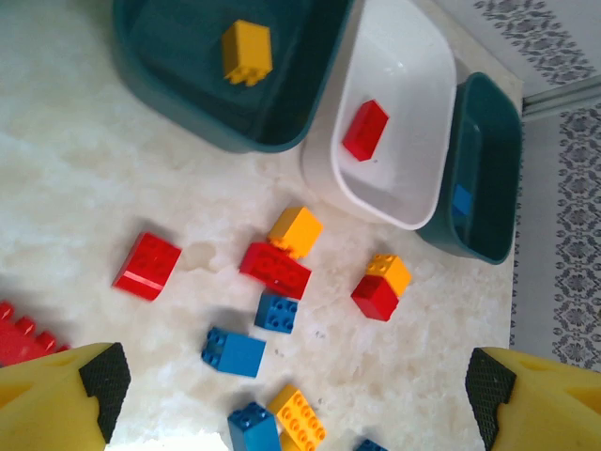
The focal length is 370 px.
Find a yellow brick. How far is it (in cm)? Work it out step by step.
Location: (291, 408)
Opposite edges: (285, 429), (311, 409)
Span in pixels = sqrt((311 - 285)**2 + (429 - 409)**2) = 33 px
Actual span ~ 3.1 cm
Distance from the camera = focal length * actual span / span in pixels = 370 * 3.1 / 33 = 34.8 cm
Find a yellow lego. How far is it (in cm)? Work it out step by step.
Location: (247, 41)
Opposite edges: (223, 54), (271, 51)
Span in pixels = sqrt((271 - 223)**2 + (54 - 51)**2) = 48 px
Actual span ~ 4.3 cm
Distance from the camera = focal length * actual span / span in pixels = 370 * 4.3 / 48 = 33.1 cm
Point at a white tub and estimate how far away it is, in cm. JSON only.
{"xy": [399, 63], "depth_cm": 47.3}
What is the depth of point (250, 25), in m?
0.318
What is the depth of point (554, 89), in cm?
71.3
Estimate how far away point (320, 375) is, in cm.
39.4
